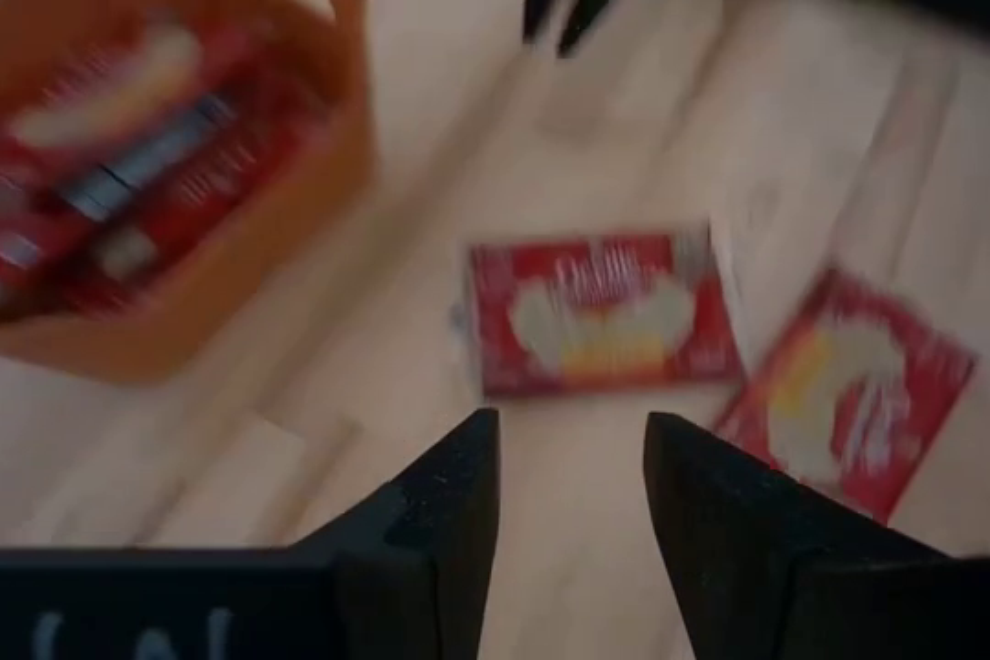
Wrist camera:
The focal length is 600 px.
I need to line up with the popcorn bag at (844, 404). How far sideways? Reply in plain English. In the left-right direction, the popcorn bag at (844, 404) is displaced from the claw by 0.180 metres to the right.
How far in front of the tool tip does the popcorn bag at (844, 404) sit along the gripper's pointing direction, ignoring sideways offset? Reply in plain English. Looking down the gripper's axis, the fingertips are behind the popcorn bag at (844, 404) by 0.223 metres.
